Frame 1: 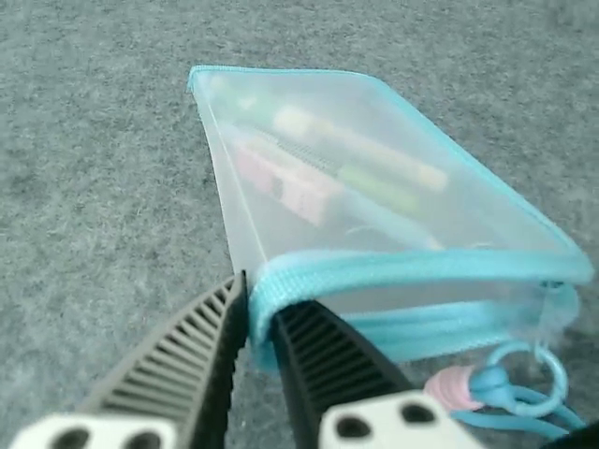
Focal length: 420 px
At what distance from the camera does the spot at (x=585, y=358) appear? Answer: about 7.8 inches
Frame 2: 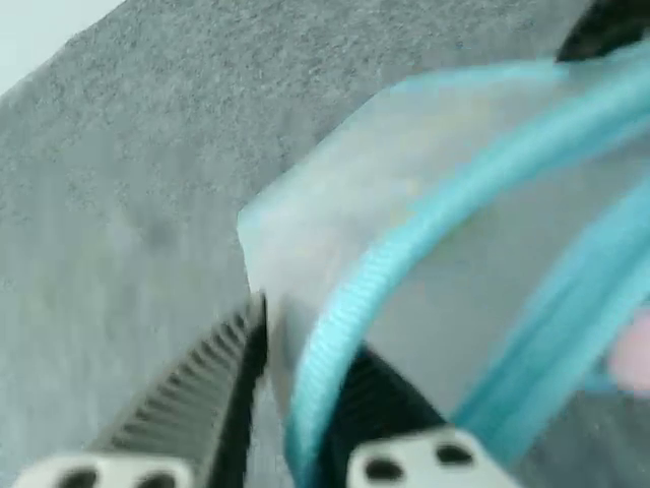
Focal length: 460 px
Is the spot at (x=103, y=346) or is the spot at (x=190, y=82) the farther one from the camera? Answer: the spot at (x=190, y=82)
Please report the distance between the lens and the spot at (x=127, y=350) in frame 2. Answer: about 11.6 inches
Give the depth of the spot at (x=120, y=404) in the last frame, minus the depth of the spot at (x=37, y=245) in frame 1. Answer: 2.9 inches
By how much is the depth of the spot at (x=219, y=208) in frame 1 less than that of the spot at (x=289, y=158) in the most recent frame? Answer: 2.9 inches
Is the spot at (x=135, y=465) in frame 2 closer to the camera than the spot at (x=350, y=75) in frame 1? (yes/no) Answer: yes
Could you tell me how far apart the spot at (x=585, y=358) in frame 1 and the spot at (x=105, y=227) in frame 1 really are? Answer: about 9.6 inches
